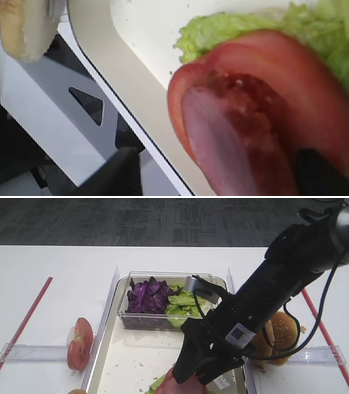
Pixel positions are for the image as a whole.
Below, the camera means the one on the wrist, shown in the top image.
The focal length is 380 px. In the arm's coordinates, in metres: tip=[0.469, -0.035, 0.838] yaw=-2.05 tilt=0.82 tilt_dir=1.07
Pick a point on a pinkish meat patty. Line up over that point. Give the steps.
Pinkish meat patty: at (241, 147)
Where the gripper would land: (229, 171)
Offset right in the picture ~ 0.009 m
Offset up in the picture ~ 0.014 m
Picture right, in the arm's axes = (cos(yaw), sin(yaw)) = (cos(-2.05), sin(-2.05)) = (-0.461, -0.887)
Picture up, in the arm's axes = (-sin(yaw), cos(yaw)) = (0.887, -0.461)
Move = offset right * picture right + offset up * picture up = 0.009 * (-0.461, -0.887) + 0.014 * (0.887, -0.461) = (0.008, -0.014) m
Target = tip + move = (0.469, -0.035) + (0.008, -0.014) = (0.477, -0.049) m
Distance to move = sqrt(0.008**2 + (-0.014)**2) = 0.016 m
Lined up already (within 0.02 m)? 0.016 < 0.02, so yes
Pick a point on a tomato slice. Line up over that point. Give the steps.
Tomato slice: at (311, 92)
Where the gripper would land: (229, 171)
Offset right in the picture ~ 0.015 m
Offset up in the picture ~ 0.027 m
Picture right, in the arm's axes = (cos(yaw), sin(yaw)) = (cos(-2.05), sin(-2.05)) = (-0.461, -0.887)
Picture up, in the arm's axes = (-sin(yaw), cos(yaw)) = (0.887, -0.461)
Move = offset right * picture right + offset up * picture up = 0.015 * (-0.461, -0.887) + 0.027 * (0.887, -0.461) = (0.017, -0.026) m
Target = tip + move = (0.469, -0.035) + (0.017, -0.026) = (0.486, -0.061) m
Distance to move = sqrt(0.017**2 + (-0.026)**2) = 0.031 m
Lined up already (within 0.02 m)? 0.031 >= 0.02, so no
